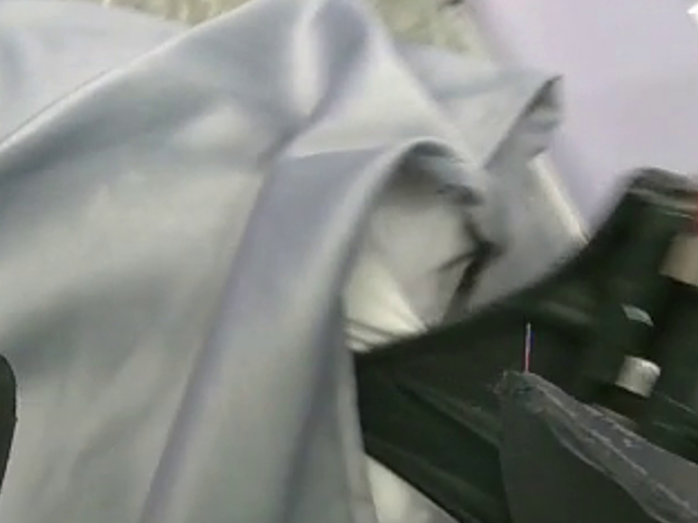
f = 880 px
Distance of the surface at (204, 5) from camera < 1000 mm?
yes
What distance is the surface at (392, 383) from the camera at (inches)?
Roughly 9.9 in from the viewpoint.
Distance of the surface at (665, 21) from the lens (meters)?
It's 0.742 m away.
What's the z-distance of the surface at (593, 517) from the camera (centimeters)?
Looks like 10.7 cm.
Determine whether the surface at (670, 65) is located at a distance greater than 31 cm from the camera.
yes
